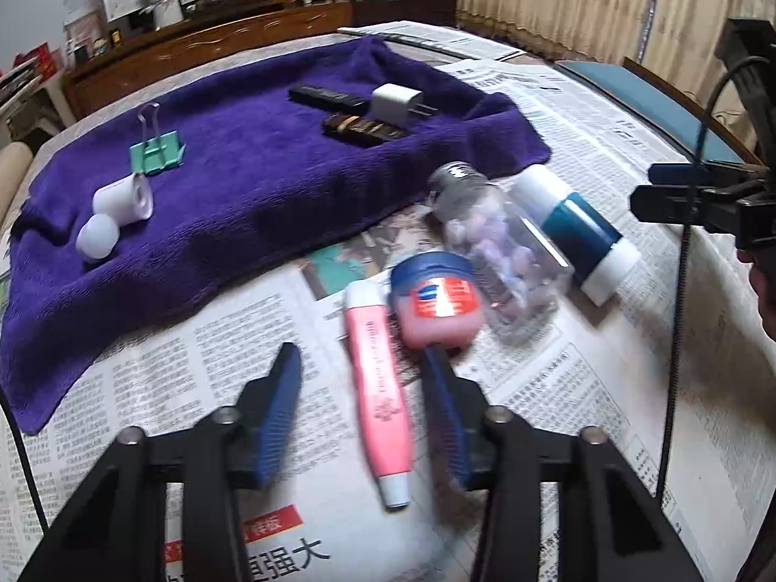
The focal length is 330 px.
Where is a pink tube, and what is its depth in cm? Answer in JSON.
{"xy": [386, 430], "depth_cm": 10.1}
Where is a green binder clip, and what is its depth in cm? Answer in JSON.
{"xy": [150, 156], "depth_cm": 20.1}
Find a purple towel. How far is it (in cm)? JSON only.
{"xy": [262, 190], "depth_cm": 13.5}
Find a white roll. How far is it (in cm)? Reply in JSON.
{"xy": [127, 200], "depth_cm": 15.4}
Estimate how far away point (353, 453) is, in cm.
10.5
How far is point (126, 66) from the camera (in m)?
1.25
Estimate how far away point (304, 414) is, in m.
0.11
